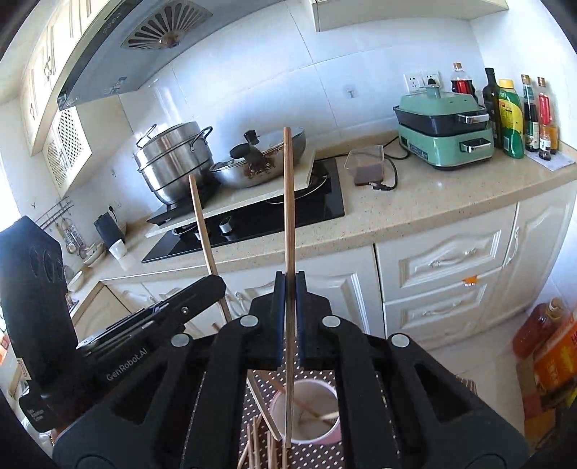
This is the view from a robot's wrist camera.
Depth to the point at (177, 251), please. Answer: 663 millimetres
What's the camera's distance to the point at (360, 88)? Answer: 729 millimetres
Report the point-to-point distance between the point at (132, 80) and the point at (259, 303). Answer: 1164 millimetres
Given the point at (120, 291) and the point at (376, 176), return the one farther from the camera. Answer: the point at (120, 291)
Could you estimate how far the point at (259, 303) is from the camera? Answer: 89 millimetres
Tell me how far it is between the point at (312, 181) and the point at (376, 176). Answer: 203 millimetres
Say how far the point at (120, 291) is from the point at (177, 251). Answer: 503 millimetres
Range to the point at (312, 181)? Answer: 669 millimetres
